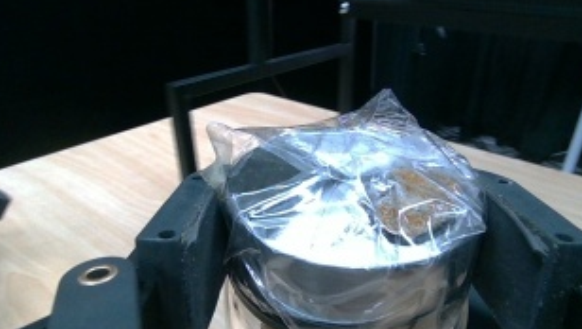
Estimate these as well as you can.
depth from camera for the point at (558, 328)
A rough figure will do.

3in

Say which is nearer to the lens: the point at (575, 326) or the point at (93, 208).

the point at (575, 326)

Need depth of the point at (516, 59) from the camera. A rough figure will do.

56in

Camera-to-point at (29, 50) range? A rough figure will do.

34in

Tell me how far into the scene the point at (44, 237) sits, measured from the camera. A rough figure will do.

10in

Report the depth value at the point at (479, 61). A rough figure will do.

59in

